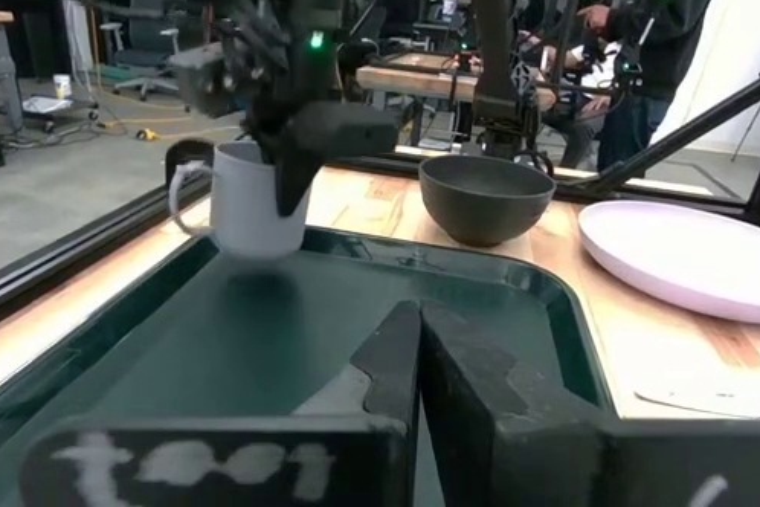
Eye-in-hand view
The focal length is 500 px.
lateral move to align with the dark green tray seen at (238, 341) = 12 centimeters left
the pale lavender mug seen at (244, 199) lateral displacement from the fingertips = 12 centimeters left
remaining fingertip advance to the pale lavender mug seen at (244, 199) = 29 centimeters
the dark green tray seen at (238, 341) forward offset from fingertips along the gripper's pointing direction = 22 centimeters
gripper line to the dark green tray seen at (238, 341), vertical (wrist cam) = 14 centimeters down
